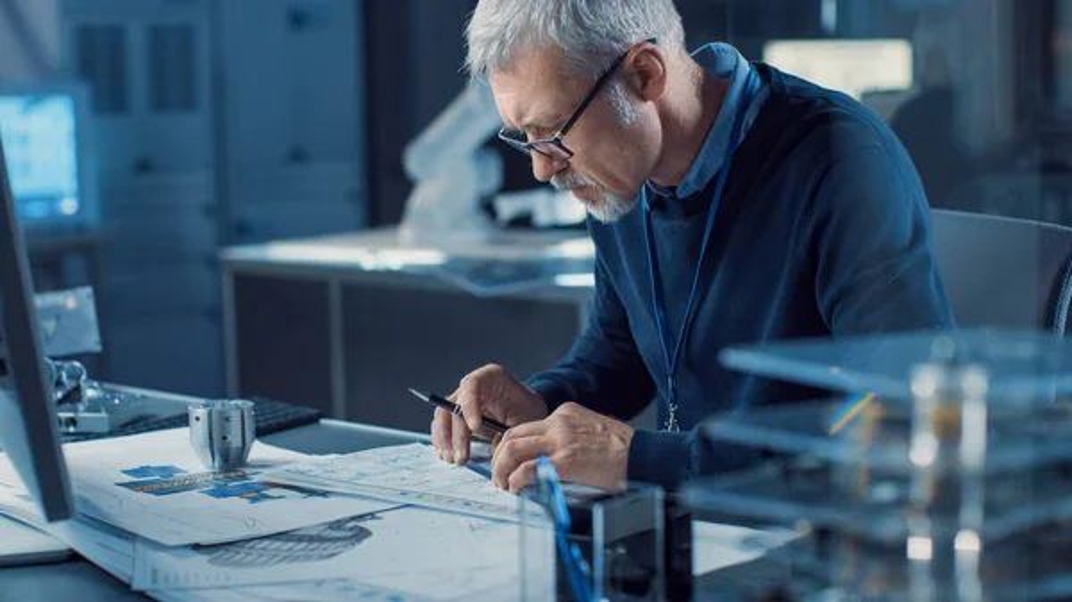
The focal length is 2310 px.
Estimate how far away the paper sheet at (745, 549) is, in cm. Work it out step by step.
Endpoints: (692, 534), (798, 534)
True span ≈ 8.9 cm
Apparent span = 798 - 692 = 106 px
Distance = focal length · true span / apparent span = 2310 · 8.9 / 106 = 194.0 cm
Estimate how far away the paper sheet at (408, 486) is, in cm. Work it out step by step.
Endpoints: (267, 473), (517, 516)
True span ≈ 25.8 cm
Apparent span = √((517 - 267)² + (516 - 473)²) = 254 px
Distance = focal length · true span / apparent span = 2310 · 25.8 / 254 = 234.6 cm
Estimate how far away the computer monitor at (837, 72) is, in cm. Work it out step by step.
Endpoints: (762, 59), (912, 59)
True span ≈ 31.3 cm
Apparent span = 912 - 762 = 150 px
Distance = focal length · true span / apparent span = 2310 · 31.3 / 150 = 482.0 cm
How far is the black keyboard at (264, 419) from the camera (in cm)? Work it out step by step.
Endpoints: (63, 434), (295, 428)
True span ≈ 26.7 cm
Apparent span = √((295 - 63)² + (434 - 428)²) = 232 px
Distance = focal length · true span / apparent span = 2310 · 26.7 / 232 = 265.8 cm
